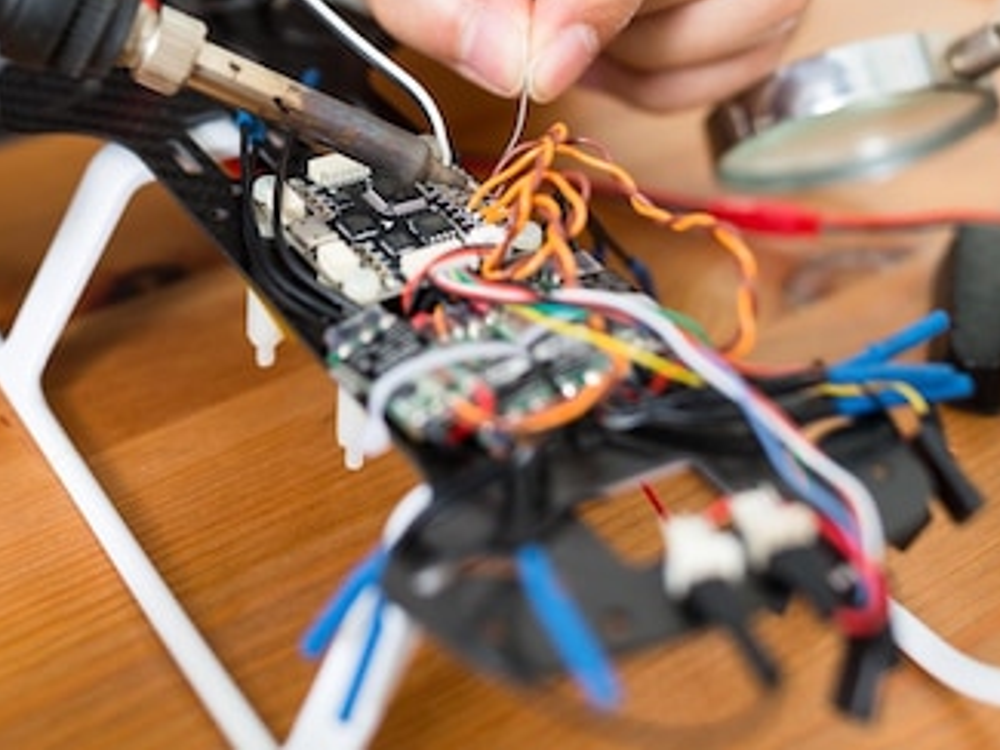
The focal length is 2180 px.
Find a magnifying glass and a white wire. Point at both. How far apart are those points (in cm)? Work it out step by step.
Magnifying glass: at (847, 115), depth ≈ 49.9 cm
White wire: at (743, 401), depth ≈ 34.5 cm
Offset across the image ≈ 6.8 cm
Depth offset = 49.9 - 34.5 = 15.4 cm
Straight-line distance = √(offset across the image² + depth offset²) = √(6.8² + 15.4²) = 16.8 cm
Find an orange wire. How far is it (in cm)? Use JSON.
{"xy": [567, 216], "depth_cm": 41.6}
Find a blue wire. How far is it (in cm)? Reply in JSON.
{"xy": [567, 628], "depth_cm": 31.1}
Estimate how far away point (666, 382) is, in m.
0.363
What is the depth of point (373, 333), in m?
0.369
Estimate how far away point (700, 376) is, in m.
0.357
